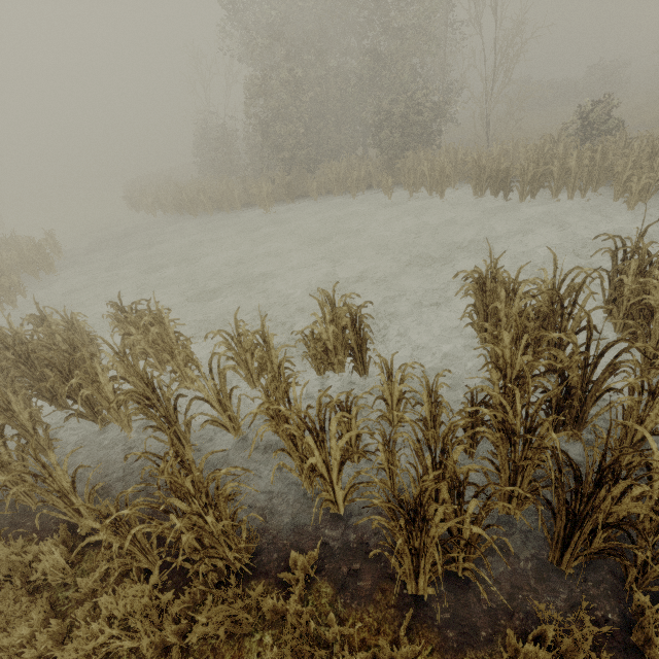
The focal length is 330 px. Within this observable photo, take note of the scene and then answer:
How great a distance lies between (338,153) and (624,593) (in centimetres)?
2571

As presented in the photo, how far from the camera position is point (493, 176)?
45.1 feet

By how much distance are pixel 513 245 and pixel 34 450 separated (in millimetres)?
11632

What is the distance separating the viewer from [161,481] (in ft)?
16.8

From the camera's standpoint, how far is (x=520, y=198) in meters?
12.7

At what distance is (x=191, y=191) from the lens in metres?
21.6

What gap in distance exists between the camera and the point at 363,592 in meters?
3.46

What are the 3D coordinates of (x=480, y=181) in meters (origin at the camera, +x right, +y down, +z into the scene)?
(6.43, -6.30, 14.04)

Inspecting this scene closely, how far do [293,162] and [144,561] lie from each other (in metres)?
21.1

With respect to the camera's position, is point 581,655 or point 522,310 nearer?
point 581,655

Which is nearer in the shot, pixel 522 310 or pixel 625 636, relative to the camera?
pixel 625 636

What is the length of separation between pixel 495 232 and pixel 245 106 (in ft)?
54.6

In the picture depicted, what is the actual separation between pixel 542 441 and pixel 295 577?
2.86m

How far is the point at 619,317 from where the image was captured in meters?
5.62

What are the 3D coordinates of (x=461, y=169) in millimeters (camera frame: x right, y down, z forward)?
(6450, -7805, 16062)

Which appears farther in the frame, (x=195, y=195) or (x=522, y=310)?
(x=195, y=195)

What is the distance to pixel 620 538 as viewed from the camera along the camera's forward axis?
11.5ft

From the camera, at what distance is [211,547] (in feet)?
11.2

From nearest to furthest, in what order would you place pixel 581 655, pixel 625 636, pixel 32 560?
pixel 581 655
pixel 625 636
pixel 32 560

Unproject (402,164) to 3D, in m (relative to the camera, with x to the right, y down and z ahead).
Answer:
(3.75, -8.53, 17.02)

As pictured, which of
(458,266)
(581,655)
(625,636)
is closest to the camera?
(581,655)

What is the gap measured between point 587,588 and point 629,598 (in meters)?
0.33
